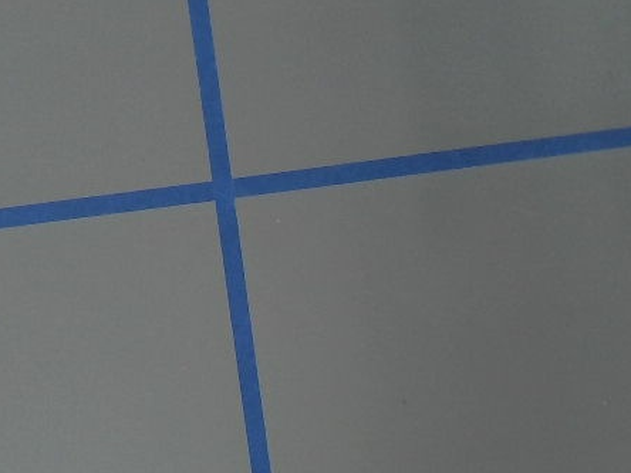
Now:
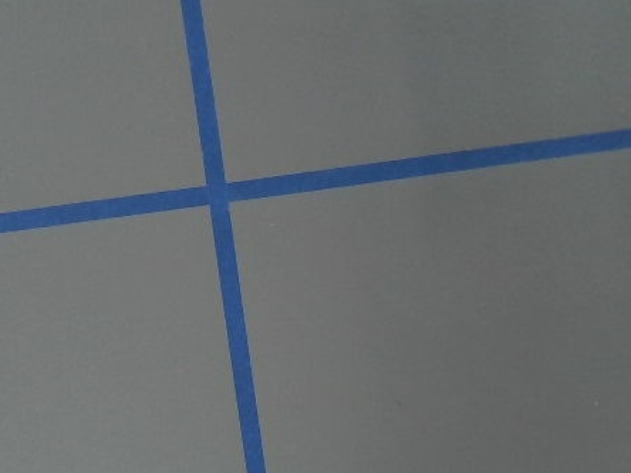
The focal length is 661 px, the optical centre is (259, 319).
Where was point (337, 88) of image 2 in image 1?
[345, 83]
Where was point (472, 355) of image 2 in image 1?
[479, 354]
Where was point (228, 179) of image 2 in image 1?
[234, 175]
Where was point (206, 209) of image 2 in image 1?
[212, 205]
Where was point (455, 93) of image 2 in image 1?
[464, 89]
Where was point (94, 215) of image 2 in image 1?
[98, 210]
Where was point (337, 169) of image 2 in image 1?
[344, 165]
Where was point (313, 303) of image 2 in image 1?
[319, 300]
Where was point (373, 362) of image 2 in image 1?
[379, 361]
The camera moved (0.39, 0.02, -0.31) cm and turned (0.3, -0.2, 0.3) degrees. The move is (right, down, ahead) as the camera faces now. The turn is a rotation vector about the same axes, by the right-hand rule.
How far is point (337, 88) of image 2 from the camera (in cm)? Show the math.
Same point in image 1: (345, 83)
Lens distortion: small
With the camera's turn undone = (345, 83) rotated by (-0.3, 0.2, -0.3) degrees = (346, 86)
Disparity in x = 346 - 337 = 9 px, too small to triangulate
Depth ≈ 34.1 cm
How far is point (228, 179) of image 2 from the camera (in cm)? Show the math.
Same point in image 1: (234, 175)
Lens distortion: small
With the camera's turn undone = (234, 175) rotated by (-0.3, 0.2, -0.3) degrees = (236, 179)
Disparity in x = 236 - 228 = 8 px, too small to triangulate
Depth ≈ 34.2 cm
